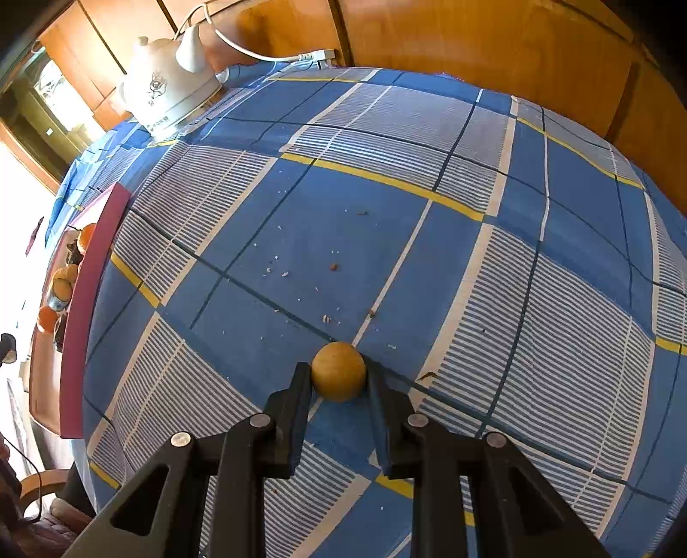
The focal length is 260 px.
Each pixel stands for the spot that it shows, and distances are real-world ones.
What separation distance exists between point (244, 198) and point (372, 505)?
0.716 ft

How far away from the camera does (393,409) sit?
84 millimetres

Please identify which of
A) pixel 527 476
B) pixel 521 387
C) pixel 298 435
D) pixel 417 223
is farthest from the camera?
pixel 417 223

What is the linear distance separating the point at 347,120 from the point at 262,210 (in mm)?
120

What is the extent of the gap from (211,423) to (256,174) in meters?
0.188

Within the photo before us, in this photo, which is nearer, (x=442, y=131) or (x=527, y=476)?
(x=527, y=476)

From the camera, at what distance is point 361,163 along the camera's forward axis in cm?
17.5

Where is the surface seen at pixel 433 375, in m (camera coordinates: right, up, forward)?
(0.046, -0.036, 0.117)

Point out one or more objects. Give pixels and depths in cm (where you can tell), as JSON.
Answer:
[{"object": "tray", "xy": [75, 326]}, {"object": "blue checked cloth", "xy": [430, 266], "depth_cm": 13.8}, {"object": "small round tan fruit", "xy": [338, 377], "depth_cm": 10.7}]

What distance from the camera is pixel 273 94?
252mm

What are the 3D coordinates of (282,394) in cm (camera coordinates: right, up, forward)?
(-2.1, -3.6, 9.4)

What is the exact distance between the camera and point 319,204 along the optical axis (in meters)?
0.169

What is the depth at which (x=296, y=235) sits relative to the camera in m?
0.163

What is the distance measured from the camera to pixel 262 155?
0.661ft

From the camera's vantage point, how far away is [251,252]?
0.541 feet

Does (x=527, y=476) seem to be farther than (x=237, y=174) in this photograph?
No

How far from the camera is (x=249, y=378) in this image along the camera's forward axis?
0.439ft

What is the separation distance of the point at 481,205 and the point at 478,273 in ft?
0.165
